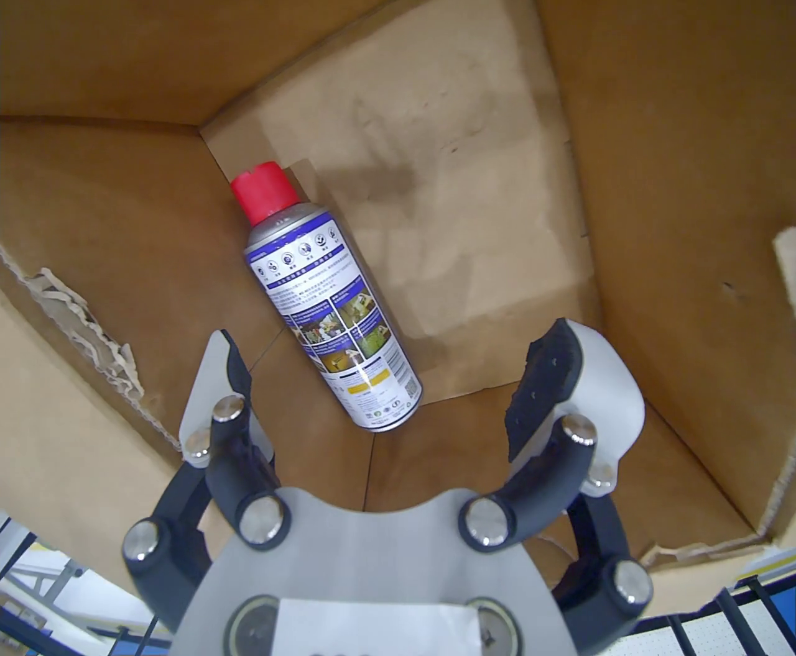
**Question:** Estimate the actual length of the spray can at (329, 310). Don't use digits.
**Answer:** One hundred ninety-five millimetres

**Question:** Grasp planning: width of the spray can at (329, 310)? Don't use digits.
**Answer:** Sixty-two millimetres

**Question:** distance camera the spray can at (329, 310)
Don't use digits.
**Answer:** One hundred eighty-one millimetres

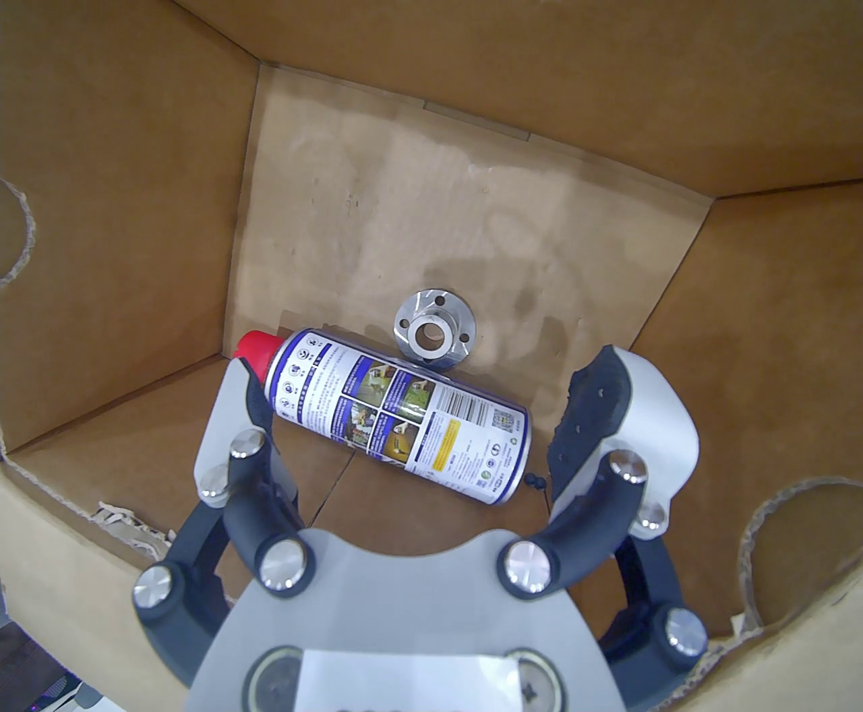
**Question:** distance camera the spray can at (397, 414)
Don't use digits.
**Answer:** One hundred eighty-two millimetres

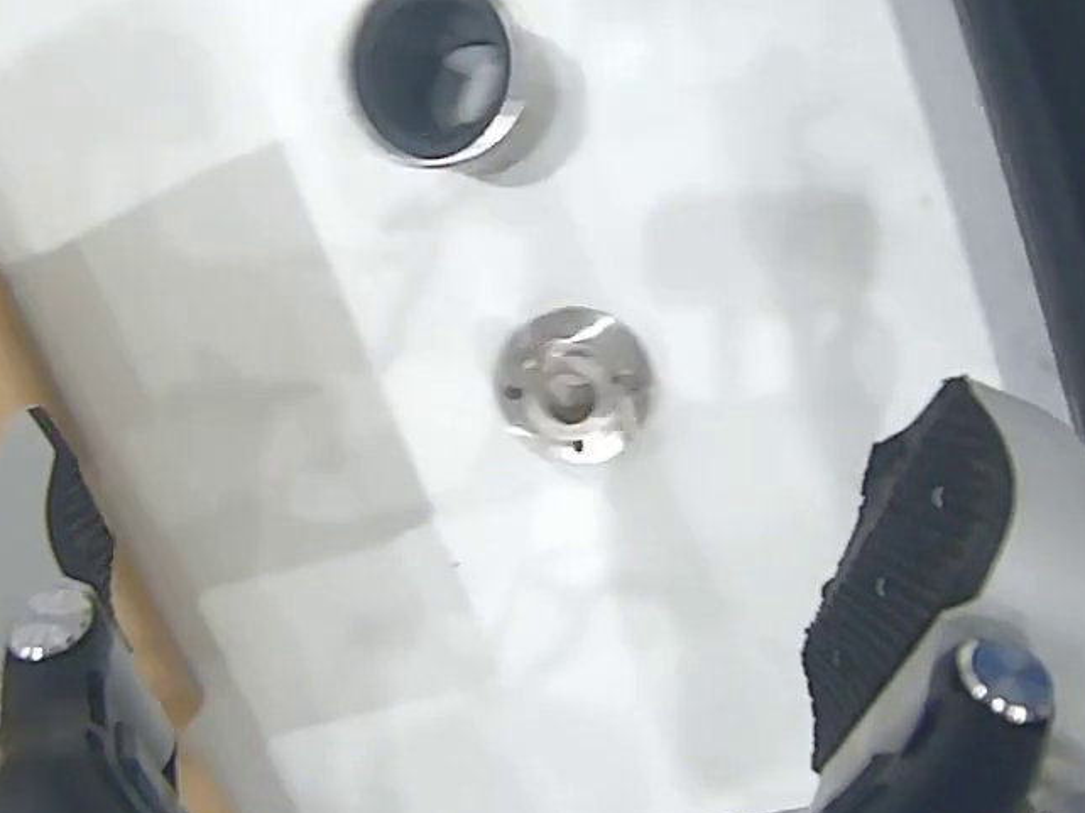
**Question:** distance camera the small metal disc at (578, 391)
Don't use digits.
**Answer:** Two hundred ninety-two millimetres

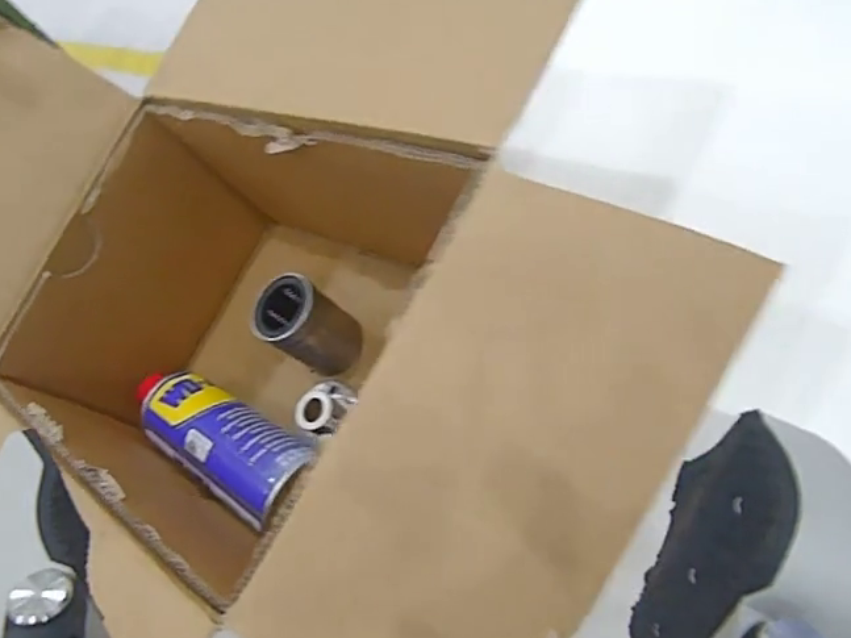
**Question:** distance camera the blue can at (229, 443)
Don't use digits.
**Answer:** Four hundred eighteen millimetres

